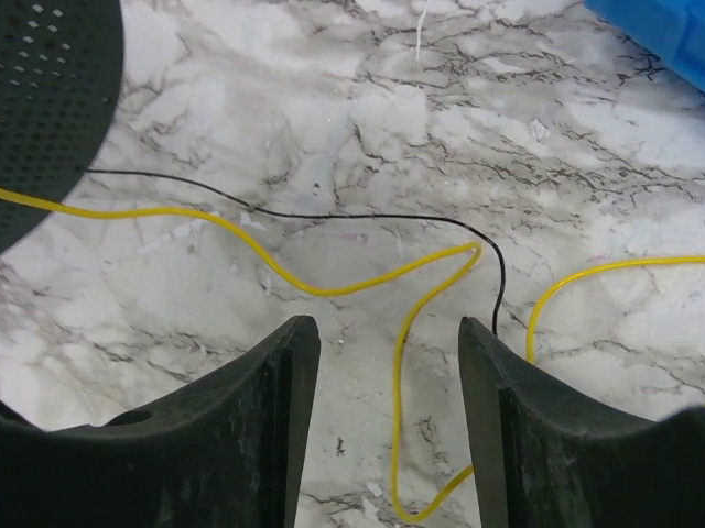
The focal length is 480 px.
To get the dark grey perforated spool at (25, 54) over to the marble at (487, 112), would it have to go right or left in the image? right
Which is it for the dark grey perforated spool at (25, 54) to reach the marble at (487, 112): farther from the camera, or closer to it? farther
